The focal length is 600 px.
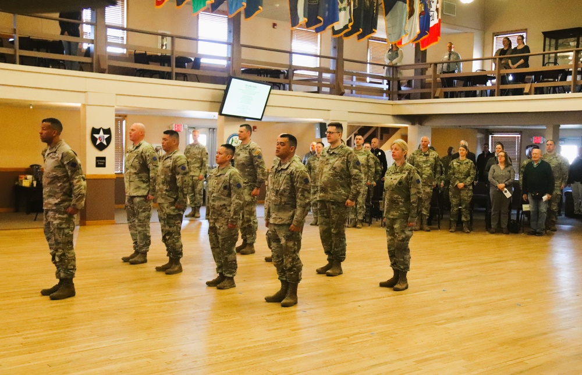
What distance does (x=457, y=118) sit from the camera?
1390cm

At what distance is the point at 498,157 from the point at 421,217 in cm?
181

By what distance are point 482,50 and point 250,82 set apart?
29.1 feet

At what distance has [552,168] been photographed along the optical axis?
11406 millimetres

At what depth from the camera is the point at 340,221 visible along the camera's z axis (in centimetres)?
660

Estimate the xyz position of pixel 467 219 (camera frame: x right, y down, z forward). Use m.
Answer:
(3.26, 0.59, 11.02)

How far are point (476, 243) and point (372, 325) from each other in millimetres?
5331

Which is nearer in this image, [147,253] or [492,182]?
[147,253]

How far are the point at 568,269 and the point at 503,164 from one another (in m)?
3.68

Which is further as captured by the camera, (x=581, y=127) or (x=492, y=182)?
(x=581, y=127)

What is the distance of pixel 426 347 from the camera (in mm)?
4336

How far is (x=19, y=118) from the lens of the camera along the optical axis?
13148 mm

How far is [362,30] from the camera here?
42.2 ft

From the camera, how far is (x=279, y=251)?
17.9ft

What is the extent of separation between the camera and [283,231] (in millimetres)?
5410

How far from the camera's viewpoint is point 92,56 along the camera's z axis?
11.3m

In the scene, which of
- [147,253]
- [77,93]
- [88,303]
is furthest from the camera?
[77,93]

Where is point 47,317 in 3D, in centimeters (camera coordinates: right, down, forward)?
(-199, 107, 488)

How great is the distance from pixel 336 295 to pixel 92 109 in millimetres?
6695

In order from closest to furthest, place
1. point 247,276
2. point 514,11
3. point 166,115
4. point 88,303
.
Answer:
point 88,303, point 247,276, point 166,115, point 514,11

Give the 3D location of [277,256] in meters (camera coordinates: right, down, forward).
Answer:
(-0.12, 0.63, 5.46)

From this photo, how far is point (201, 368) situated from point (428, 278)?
367cm

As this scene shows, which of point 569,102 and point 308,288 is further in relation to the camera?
point 569,102
